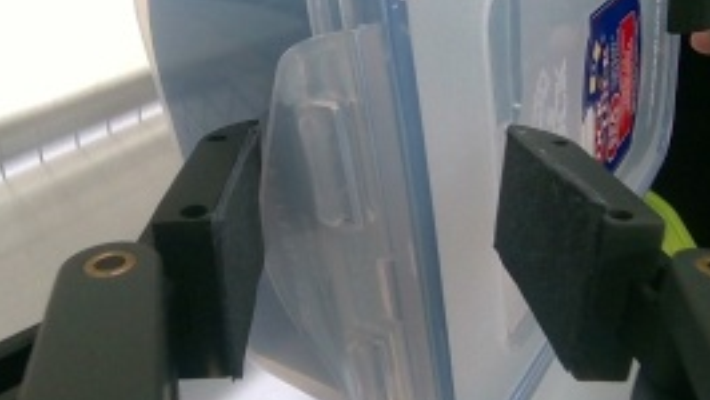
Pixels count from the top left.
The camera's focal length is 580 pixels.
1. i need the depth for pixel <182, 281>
approx. 80 millimetres
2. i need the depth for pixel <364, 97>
approx. 99 millimetres
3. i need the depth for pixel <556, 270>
approx. 92 millimetres
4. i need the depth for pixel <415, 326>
approx. 115 millimetres
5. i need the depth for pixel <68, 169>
approx. 371 millimetres
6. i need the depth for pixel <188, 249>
approx. 79 millimetres
